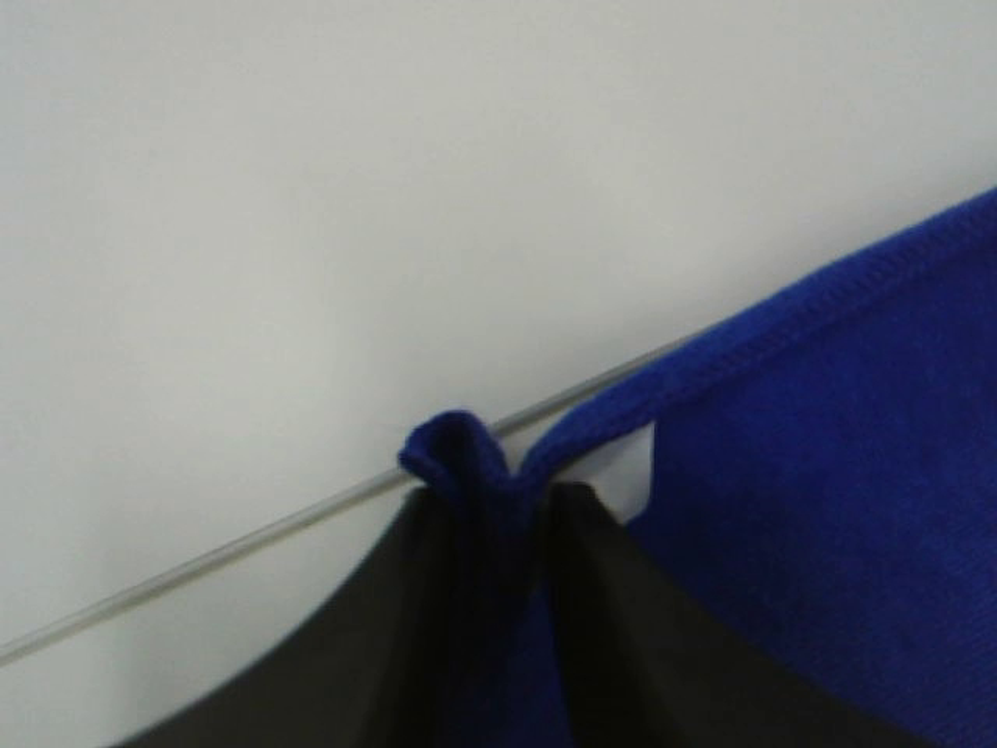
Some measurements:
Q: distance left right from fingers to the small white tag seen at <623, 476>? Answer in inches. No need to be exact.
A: Right by 1 in
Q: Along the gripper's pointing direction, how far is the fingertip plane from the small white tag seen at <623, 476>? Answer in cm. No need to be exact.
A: 3 cm
